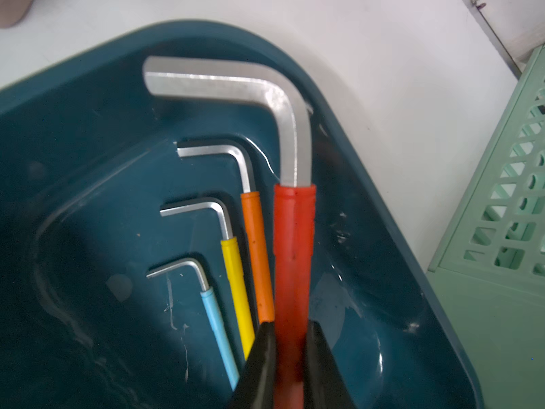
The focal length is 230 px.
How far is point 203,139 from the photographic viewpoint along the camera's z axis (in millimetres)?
138

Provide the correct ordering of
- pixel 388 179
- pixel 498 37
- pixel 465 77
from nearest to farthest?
pixel 388 179
pixel 465 77
pixel 498 37

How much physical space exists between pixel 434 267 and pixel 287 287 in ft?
0.57

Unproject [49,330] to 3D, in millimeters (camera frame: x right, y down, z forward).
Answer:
(-105, 55, 113)

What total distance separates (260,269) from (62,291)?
99 millimetres

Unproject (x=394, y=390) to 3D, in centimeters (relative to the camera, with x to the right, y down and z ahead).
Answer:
(8.7, 12.4, 15.9)

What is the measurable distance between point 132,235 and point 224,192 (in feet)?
0.18

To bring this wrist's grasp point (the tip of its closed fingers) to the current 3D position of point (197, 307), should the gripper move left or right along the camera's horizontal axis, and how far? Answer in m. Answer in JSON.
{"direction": "left", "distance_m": 0.050}

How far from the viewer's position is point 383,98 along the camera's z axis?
0.584ft

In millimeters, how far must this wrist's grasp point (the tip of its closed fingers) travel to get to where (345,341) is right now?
95

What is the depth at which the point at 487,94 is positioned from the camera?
8.30 inches

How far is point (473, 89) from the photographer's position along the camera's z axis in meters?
0.21

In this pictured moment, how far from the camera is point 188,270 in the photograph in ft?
0.45

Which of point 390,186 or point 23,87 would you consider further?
point 390,186

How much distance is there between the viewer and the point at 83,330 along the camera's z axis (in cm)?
12.3

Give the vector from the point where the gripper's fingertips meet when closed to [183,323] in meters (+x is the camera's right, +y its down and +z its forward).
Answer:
(-0.057, 0.015, 0.042)

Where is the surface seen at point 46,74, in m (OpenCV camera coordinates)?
(-0.070, -0.038, 0.075)

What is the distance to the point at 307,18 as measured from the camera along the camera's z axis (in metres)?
0.16

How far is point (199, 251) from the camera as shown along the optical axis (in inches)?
5.47

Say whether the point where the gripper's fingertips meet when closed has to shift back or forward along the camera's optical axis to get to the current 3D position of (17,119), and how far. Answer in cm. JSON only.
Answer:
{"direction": "back", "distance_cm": 2.0}

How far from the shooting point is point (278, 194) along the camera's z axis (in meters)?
0.07

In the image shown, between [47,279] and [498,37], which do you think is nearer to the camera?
[47,279]

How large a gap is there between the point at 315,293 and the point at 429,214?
0.398 feet

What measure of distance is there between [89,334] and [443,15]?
338 millimetres

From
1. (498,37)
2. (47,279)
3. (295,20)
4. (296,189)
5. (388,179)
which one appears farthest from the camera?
(498,37)

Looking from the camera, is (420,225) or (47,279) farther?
(420,225)

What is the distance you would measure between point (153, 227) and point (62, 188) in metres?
0.04
